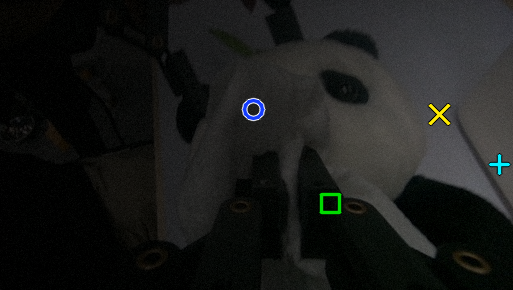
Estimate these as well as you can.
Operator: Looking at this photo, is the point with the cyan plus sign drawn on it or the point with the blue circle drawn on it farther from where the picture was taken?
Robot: point with the cyan plus sign drawn on it
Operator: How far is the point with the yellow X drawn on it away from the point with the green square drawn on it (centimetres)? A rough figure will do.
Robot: 29
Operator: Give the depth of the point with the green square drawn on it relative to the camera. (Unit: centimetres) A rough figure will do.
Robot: 7
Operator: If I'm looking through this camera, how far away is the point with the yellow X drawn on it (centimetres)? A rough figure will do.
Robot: 29
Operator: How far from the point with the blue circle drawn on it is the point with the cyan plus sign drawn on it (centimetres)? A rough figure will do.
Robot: 27
